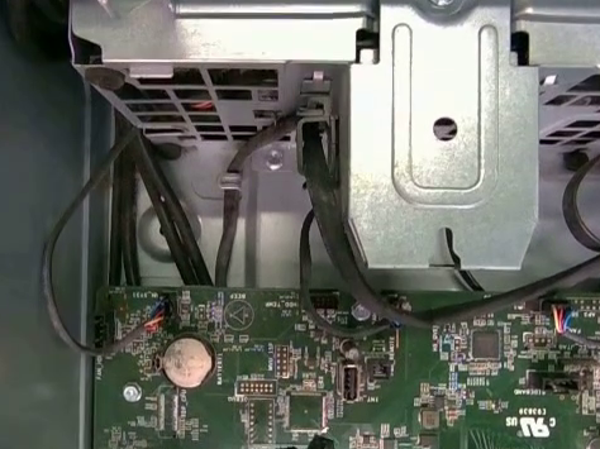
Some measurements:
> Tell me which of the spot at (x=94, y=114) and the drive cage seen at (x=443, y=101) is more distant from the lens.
spot at (x=94, y=114)
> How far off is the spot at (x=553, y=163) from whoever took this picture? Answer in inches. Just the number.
9.3
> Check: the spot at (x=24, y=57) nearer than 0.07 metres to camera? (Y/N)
N
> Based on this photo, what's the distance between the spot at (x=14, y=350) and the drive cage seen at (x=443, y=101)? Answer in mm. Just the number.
145
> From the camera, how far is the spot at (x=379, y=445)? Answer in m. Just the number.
0.206
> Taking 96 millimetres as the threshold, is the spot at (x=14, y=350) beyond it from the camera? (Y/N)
Y
